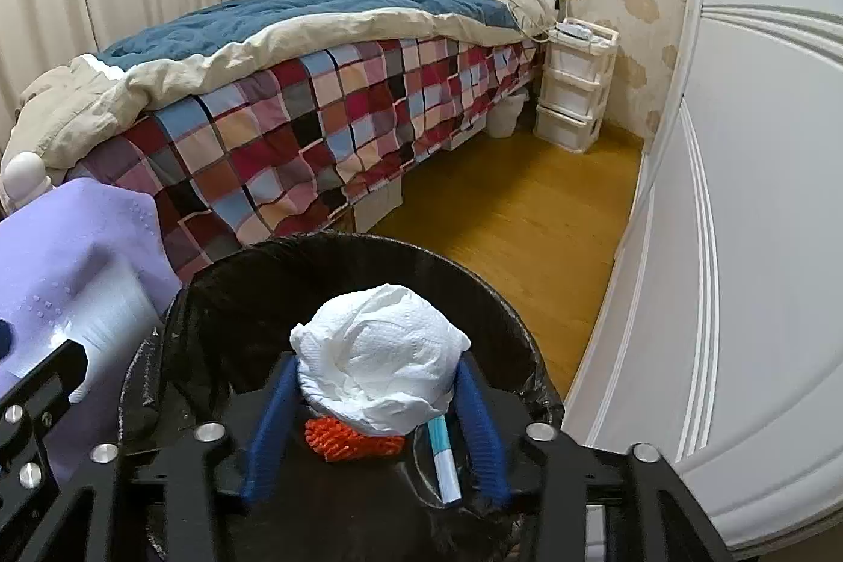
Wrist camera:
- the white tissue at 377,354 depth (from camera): 11cm
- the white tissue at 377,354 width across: 5cm
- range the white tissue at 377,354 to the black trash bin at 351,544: 18cm
